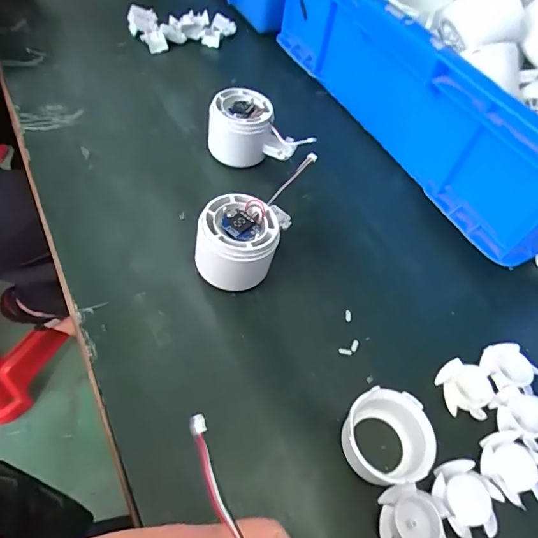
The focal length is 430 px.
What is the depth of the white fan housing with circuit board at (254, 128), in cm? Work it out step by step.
Edges: (207, 139), (316, 139)
Real size ≈ 10.5 cm
Apparent size = 316 - 207 = 109 px
Distance = focal length × real size / apparent size = 430 × 10.5 / 109 = 41.4 cm
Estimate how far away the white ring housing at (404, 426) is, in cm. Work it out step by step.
Edges: (387, 388), (387, 486)
Real size ≈ 6.1 cm
Apparent size = 486 - 388 = 98 px
Distance = focal length × real size / apparent size = 430 × 6.1 / 98 = 26.8 cm
